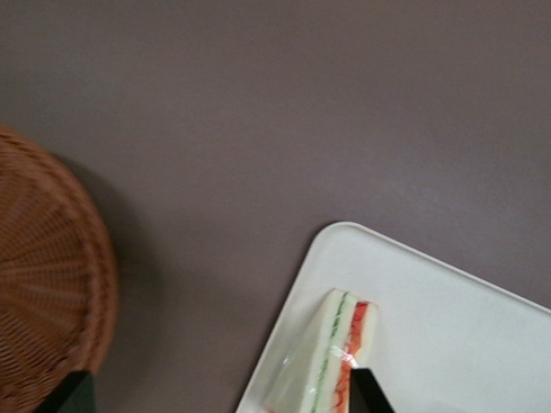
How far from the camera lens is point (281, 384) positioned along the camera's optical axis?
409 millimetres

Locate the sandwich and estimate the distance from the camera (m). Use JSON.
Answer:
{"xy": [321, 368], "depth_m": 0.380}

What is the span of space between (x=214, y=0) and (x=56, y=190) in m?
0.229

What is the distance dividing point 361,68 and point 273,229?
0.174 metres

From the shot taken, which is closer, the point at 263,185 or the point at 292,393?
the point at 292,393

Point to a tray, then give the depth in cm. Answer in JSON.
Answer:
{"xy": [501, 350], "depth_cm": 42.7}

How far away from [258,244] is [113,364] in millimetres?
188

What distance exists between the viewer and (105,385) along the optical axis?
426 millimetres

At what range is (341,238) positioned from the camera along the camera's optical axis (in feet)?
1.387

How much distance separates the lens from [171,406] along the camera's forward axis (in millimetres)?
428

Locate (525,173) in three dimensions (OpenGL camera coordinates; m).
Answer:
(0.243, 0.031, -0.423)

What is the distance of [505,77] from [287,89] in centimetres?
20.8

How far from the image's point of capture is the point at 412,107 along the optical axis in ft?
1.380

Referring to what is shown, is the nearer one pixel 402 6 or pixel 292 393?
pixel 292 393

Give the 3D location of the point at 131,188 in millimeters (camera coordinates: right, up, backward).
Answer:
(-138, 17, -420)

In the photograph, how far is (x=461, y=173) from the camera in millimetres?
423

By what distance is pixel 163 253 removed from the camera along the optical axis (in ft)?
1.386

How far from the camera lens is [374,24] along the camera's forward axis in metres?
0.418

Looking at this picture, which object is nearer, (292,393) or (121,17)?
(292,393)
